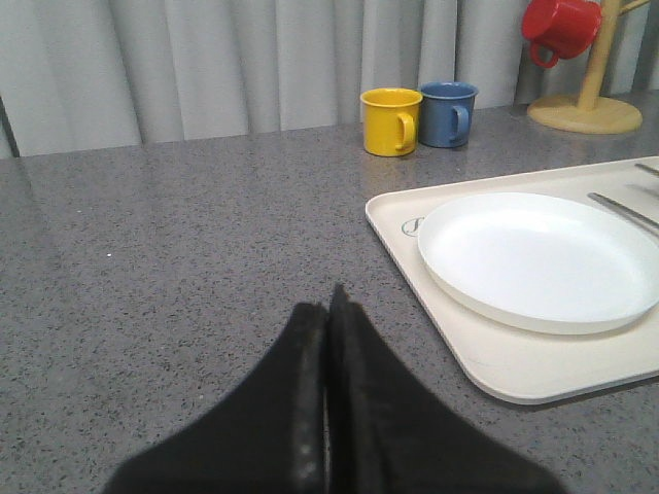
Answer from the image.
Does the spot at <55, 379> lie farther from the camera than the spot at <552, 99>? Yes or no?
no
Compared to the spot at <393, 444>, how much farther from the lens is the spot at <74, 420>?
Something like 236 mm.
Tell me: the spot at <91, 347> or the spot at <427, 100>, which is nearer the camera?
The spot at <91, 347> is nearer.
